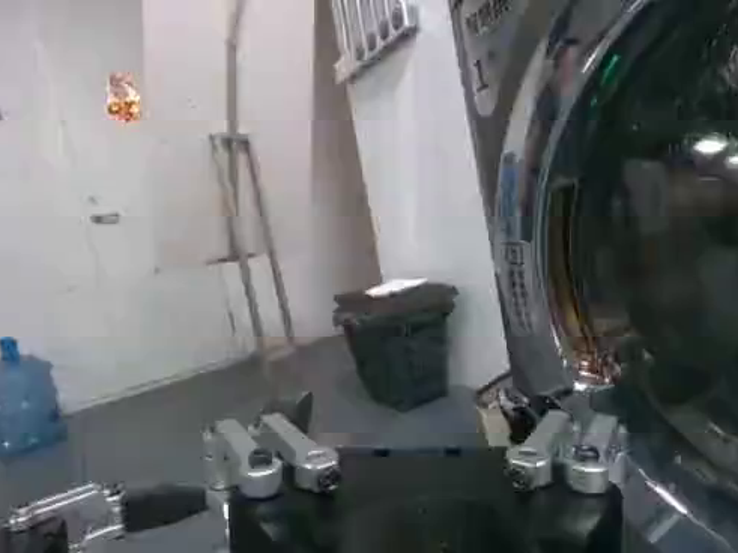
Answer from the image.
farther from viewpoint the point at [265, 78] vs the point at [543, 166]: point at [265, 78]
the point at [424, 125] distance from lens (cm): 172
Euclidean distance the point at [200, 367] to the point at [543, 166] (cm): 299
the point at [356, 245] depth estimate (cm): 346
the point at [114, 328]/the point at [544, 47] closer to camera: point at [544, 47]
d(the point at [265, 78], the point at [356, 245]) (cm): 203
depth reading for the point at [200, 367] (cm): 308
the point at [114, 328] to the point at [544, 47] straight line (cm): 298
